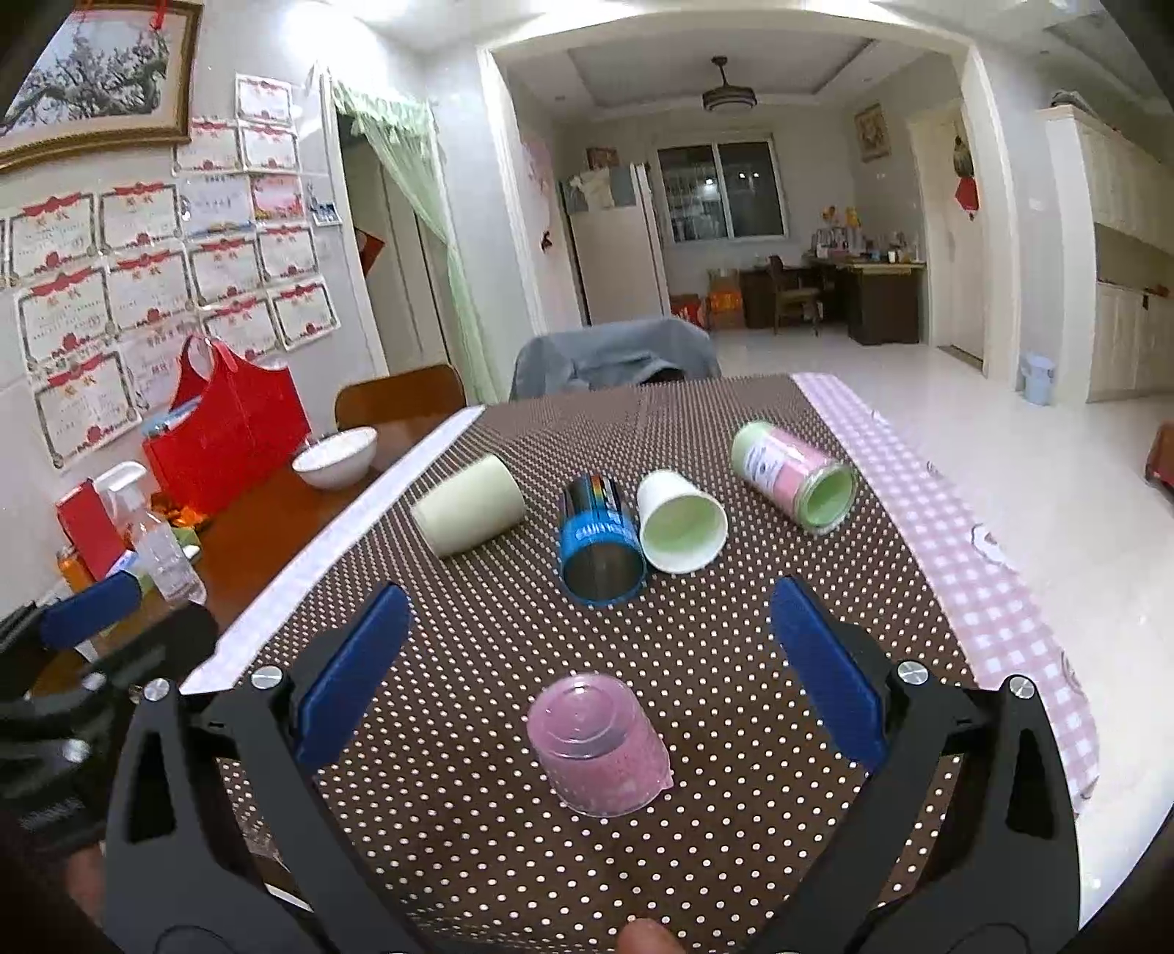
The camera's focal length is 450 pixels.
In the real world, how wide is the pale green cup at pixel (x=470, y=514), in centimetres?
8 cm
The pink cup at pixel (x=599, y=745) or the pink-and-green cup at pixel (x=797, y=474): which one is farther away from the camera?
The pink-and-green cup
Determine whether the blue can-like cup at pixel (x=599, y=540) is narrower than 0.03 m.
No
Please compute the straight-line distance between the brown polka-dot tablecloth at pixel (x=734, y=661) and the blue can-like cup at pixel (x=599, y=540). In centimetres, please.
13 cm
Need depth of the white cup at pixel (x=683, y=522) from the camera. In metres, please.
0.37 m
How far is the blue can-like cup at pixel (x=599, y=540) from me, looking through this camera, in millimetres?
336 mm
